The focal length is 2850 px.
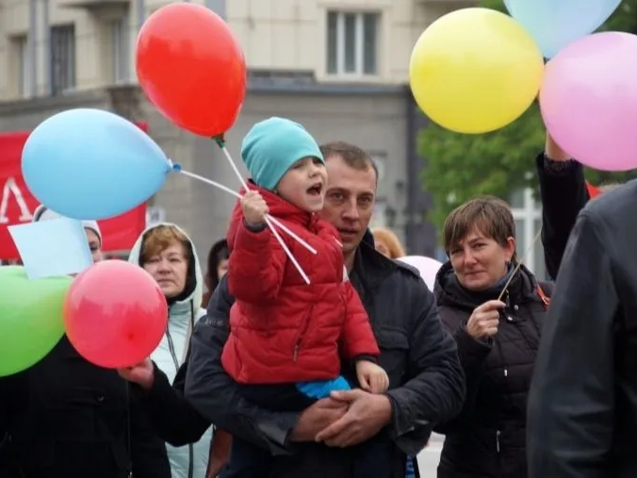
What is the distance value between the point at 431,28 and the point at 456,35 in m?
0.21

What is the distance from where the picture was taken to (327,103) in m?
54.7

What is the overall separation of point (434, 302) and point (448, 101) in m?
0.59

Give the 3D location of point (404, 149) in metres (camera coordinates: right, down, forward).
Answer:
(1.70, -1.76, 56.05)

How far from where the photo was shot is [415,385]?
8.05 m

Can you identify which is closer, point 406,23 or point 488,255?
point 488,255

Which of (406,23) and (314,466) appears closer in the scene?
(314,466)

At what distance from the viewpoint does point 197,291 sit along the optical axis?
426 inches

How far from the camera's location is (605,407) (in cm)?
591

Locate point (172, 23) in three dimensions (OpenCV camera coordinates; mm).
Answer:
(-424, -629, 8293)

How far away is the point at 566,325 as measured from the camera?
6.01 m

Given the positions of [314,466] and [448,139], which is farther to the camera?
[448,139]

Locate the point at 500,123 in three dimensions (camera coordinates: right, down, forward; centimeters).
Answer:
(54, -34, 842)

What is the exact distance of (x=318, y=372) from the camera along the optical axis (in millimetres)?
7678

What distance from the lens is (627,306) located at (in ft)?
19.6

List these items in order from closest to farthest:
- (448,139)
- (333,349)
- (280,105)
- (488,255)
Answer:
(333,349) < (488,255) < (448,139) < (280,105)

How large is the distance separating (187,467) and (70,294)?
6.84 feet

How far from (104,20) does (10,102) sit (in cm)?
547

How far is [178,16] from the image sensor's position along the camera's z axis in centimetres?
832

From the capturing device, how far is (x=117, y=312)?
852 cm

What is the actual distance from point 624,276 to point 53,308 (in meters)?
3.20

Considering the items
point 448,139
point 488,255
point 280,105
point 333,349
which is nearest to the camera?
point 333,349

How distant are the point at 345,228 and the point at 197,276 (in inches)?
104
